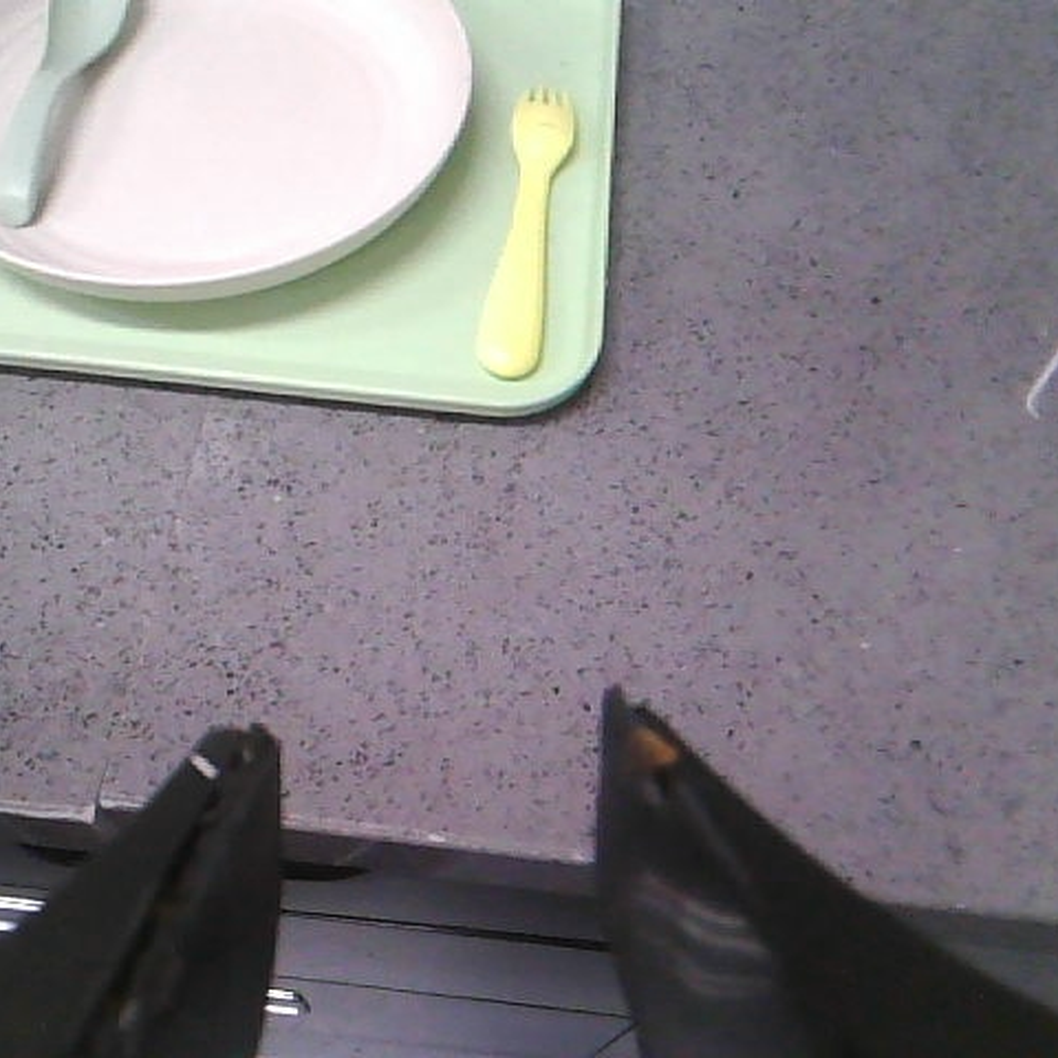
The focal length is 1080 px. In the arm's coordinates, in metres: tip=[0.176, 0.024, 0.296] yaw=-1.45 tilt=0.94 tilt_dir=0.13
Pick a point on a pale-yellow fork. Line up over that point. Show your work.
Pale-yellow fork: at (527, 232)
Spot straight below the gripper: (458, 1042)
Offset right in the picture ≈ 0.037 m
Offset up in the picture ≈ 0.273 m
Picture right, in the arm's axes = (cos(yaw), sin(yaw)) = (cos(-1.45), sin(-1.45)) = (0.121, -0.993)
Picture up, in the arm's axes = (-sin(yaw), cos(yaw)) = (0.993, 0.121)
Move = offset right × picture right + offset up × picture up = 0.037 × (0.121, -0.993) + 0.273 × (0.993, 0.121) = (0.276, -0.004) m
New position = tip + move = (0.176, 0.024) + (0.276, -0.004) = (0.452, 0.020) m
Distance to move = √(0.276² + (-0.004)²) = 0.276 m
Lined up before moving (within 0.02 m)? 0.276 ≥ 0.02, so no
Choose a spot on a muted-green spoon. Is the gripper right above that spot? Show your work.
Muted-green spoon: at (51, 100)
Spot straight below the gripper: (458, 1042)
Offset right in the picture ≈ -0.151 m
Offset up in the picture ≈ 0.343 m
Picture right, in the arm's axes = (cos(yaw), sin(yaw)) = (cos(-1.45), sin(-1.45)) = (0.121, -0.993)
Picture up, in the arm's axes = (-sin(yaw), cos(yaw)) = (0.993, 0.121)
Move = offset right × picture right + offset up × picture up = -0.151 × (0.121, -0.993) + 0.343 × (0.993, 0.121) = (0.322, 0.191) m
New position = tip + move = (0.176, 0.024) + (0.322, 0.191) = (0.498, 0.215) m
Distance to move = √(0.322² + 0.191²) = 0.374 m
Lined up (within 0.02 m)? 0.374 ≥ 0.02, so no
